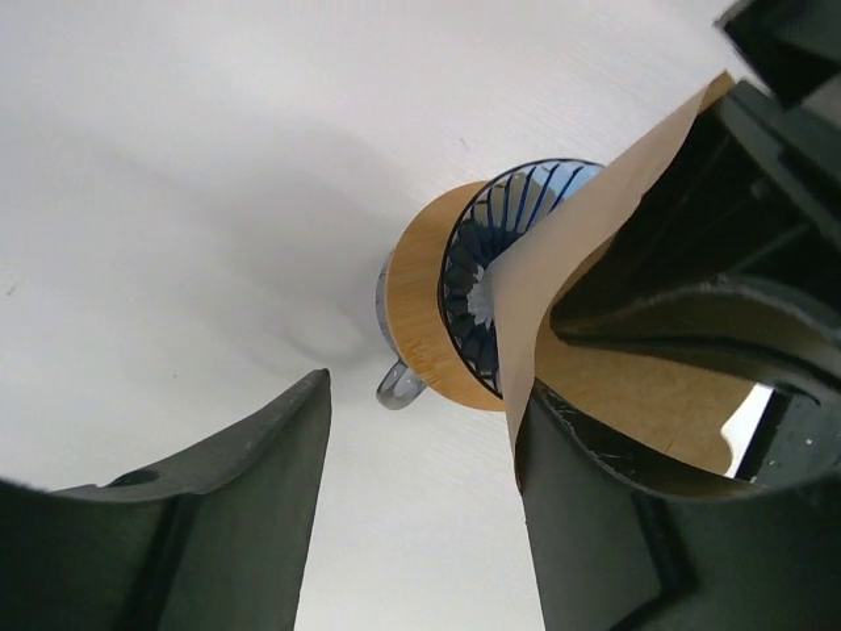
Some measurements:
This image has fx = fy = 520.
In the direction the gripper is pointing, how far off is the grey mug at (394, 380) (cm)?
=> 11.2 cm
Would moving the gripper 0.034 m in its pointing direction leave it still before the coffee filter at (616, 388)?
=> no
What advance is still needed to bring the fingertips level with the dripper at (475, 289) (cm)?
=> 5.4 cm
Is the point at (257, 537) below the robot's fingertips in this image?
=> yes
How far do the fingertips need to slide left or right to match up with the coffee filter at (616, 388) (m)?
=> right: 0.071 m
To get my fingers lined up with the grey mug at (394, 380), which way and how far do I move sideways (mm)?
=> left: 19 mm
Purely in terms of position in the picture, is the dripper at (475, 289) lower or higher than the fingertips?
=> higher
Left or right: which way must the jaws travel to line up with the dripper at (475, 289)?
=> right
